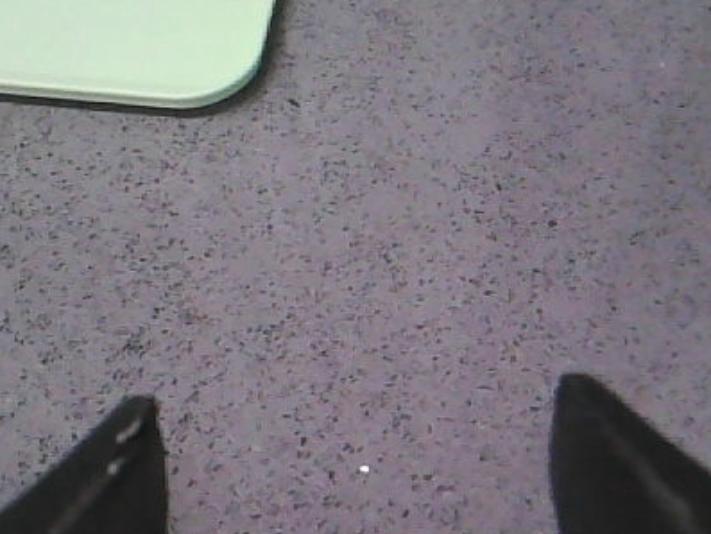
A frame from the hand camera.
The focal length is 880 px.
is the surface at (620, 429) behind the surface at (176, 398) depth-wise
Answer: Nope.
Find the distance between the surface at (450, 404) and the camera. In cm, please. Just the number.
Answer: 30.8
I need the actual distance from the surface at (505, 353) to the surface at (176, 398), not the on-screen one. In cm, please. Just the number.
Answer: 11.7
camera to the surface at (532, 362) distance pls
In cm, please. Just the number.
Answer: 31.7
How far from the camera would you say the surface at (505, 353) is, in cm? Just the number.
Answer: 31.9
